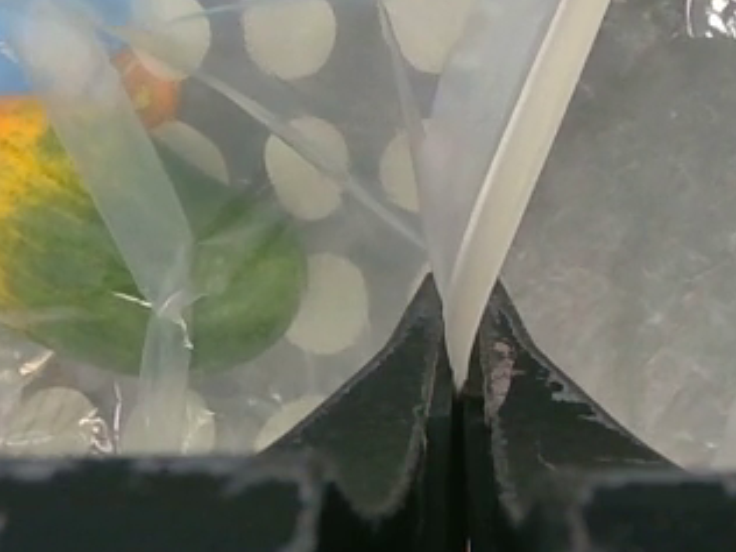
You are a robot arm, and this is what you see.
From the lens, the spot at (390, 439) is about 8.6 cm away.
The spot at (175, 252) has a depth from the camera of 26.5 cm.
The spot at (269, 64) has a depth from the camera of 27.5 cm.
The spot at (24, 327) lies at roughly 27.7 cm from the camera.
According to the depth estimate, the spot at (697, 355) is 30.3 cm from the camera.
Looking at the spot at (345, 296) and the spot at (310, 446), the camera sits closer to the spot at (310, 446).
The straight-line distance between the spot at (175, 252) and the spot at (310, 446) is 18.8 cm.
